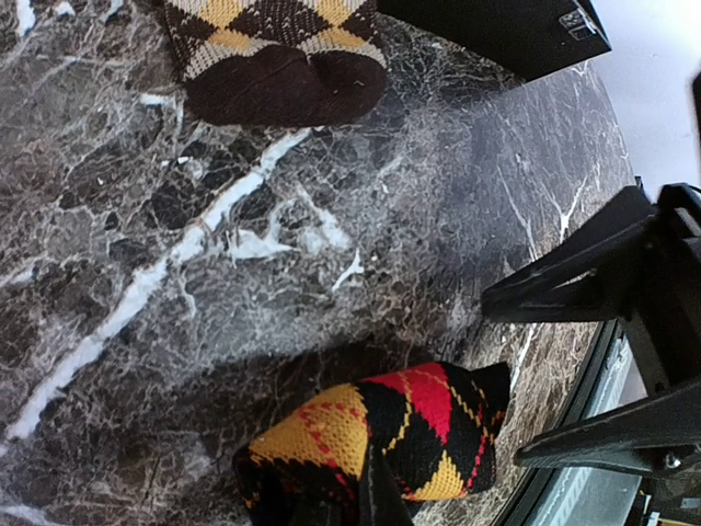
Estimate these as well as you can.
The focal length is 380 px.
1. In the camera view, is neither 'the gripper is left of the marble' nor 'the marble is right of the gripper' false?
no
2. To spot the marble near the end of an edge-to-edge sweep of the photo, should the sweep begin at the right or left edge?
right
